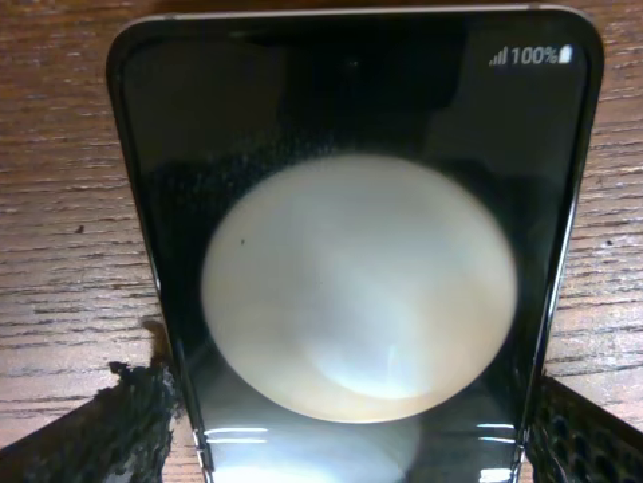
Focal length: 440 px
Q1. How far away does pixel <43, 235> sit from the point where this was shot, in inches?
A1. Around 3.3 in.

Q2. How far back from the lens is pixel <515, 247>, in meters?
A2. Around 0.073 m.

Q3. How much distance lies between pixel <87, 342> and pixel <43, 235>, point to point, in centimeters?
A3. Around 2.4 cm.

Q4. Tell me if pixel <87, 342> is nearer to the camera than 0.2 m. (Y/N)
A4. Y.

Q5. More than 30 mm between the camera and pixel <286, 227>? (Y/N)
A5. Y.

